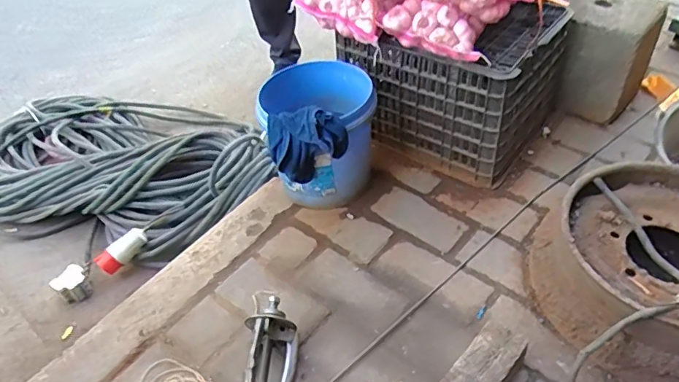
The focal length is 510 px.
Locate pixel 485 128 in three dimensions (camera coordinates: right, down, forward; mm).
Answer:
(331, -142, 1167)

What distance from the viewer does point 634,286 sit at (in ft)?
3.044

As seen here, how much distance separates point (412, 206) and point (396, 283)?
232 millimetres

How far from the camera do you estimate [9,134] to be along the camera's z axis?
5.921 ft

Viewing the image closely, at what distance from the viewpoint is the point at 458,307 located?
3.419ft

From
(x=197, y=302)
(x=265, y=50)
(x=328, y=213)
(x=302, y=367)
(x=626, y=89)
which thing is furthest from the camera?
(x=265, y=50)

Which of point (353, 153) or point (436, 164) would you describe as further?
point (436, 164)

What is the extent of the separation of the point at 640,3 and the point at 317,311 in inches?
47.53

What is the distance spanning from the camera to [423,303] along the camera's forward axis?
1048 millimetres

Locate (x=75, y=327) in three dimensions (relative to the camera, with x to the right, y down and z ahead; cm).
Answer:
(-67.7, 35.1, 131.8)

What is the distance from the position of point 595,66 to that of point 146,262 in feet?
4.348

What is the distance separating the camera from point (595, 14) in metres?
1.332

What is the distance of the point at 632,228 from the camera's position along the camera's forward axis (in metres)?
1.021

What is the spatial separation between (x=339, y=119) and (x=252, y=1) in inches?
38.27

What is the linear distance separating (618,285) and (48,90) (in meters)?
2.483

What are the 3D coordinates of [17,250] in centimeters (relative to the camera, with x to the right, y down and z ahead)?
(-98.1, 18.1, 156.5)

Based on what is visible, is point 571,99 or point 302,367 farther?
point 571,99

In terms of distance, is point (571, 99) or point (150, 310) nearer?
point (150, 310)

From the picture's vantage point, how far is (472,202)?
1262 mm

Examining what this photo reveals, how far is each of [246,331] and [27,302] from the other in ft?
2.551

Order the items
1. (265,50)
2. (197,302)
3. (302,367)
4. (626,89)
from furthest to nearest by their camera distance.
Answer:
(265,50) → (626,89) → (197,302) → (302,367)

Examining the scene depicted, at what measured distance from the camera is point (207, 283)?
44.75 inches

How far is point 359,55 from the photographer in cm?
130.8
